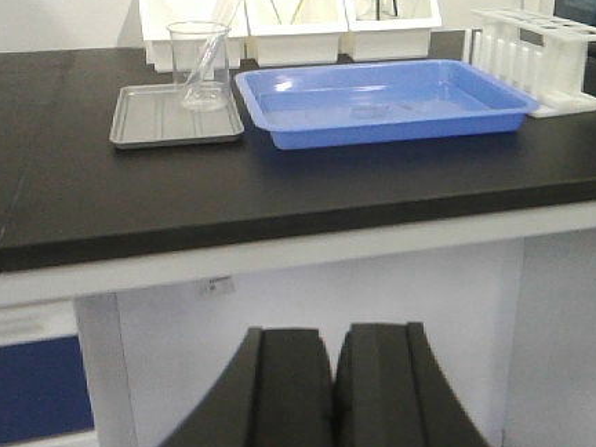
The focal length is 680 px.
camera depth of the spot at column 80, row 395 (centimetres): 64.5
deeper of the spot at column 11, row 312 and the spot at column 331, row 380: spot at column 11, row 312
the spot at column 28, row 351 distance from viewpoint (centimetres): 61.4
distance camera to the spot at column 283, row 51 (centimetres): 107.5
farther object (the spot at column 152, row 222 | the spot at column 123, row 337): spot at column 123, row 337
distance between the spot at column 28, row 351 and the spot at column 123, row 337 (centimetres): 43.3
